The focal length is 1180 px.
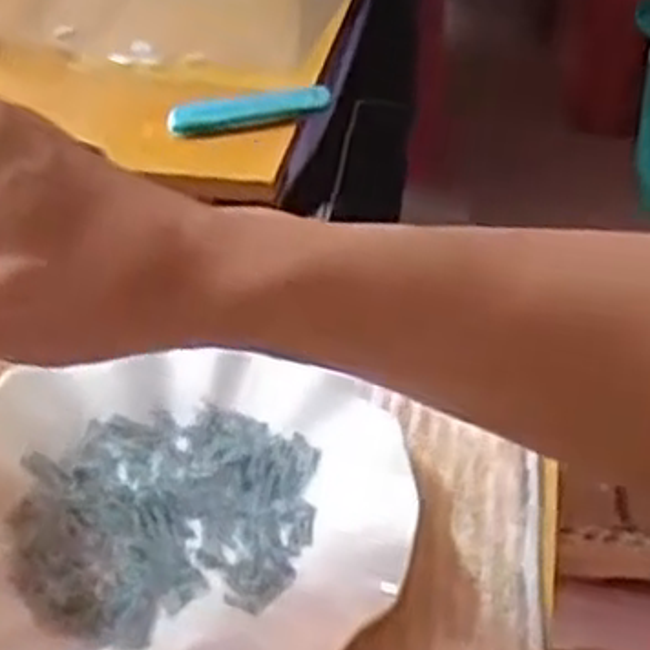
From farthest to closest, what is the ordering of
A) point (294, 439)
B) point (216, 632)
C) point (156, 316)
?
point (294, 439) > point (216, 632) > point (156, 316)

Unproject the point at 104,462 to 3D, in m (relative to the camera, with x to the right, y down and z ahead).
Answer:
(-0.090, 0.056, 0.487)

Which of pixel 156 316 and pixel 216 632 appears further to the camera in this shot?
pixel 216 632

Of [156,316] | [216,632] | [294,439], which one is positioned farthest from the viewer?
[294,439]

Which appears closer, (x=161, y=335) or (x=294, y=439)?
(x=161, y=335)

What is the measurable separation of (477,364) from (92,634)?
0.550ft

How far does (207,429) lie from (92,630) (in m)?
0.103

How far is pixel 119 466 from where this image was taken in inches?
19.04

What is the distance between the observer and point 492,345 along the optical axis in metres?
0.365

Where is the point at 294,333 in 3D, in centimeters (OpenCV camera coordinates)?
(-0.9, 0.2, 35.5)

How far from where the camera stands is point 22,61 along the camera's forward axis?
30.81 inches

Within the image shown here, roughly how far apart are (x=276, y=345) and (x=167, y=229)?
4.9 cm

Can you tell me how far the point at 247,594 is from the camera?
440 millimetres

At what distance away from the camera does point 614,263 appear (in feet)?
1.200

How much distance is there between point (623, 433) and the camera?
1.255ft

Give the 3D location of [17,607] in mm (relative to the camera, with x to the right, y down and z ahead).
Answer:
(-111, 101, 432)

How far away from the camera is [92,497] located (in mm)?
471

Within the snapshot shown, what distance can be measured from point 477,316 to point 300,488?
5.54 inches

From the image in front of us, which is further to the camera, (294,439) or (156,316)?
(294,439)

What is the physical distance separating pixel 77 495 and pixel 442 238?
196 mm

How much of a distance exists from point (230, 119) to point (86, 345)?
1.285ft

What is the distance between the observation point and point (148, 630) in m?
0.427

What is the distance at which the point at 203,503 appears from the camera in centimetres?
47.1
